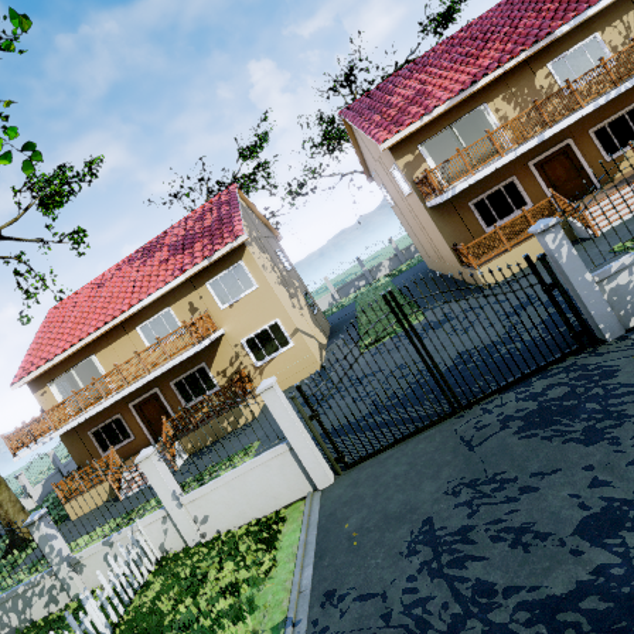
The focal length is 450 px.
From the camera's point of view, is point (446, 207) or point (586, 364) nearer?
point (586, 364)

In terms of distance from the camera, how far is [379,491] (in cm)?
859

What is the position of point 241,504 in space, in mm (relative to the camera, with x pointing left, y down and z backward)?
(1739, 4111, -10262)

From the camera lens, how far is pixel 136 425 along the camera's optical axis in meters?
21.2

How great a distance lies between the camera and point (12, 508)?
20651 mm

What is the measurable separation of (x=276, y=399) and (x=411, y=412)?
3365 millimetres

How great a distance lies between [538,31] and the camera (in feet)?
56.2

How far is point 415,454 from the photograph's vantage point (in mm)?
9093

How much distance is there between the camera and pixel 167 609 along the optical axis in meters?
8.47

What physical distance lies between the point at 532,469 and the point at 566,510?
100 cm

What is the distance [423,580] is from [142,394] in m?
17.6

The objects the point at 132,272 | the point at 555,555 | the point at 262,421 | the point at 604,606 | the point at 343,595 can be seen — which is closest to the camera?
the point at 604,606

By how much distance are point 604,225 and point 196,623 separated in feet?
52.8

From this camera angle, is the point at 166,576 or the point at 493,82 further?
the point at 493,82

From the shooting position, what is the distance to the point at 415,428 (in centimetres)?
994

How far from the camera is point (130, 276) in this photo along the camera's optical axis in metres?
21.9

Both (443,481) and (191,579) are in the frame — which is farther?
(191,579)

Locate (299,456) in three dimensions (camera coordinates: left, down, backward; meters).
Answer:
(0.43, 2.91, -9.84)

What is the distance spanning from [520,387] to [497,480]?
2708 mm

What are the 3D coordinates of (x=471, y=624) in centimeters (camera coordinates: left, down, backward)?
(-160, 324, -526)

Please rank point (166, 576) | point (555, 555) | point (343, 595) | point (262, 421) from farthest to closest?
point (262, 421)
point (166, 576)
point (343, 595)
point (555, 555)

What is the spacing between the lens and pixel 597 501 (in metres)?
5.87

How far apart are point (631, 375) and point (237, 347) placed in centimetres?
1518
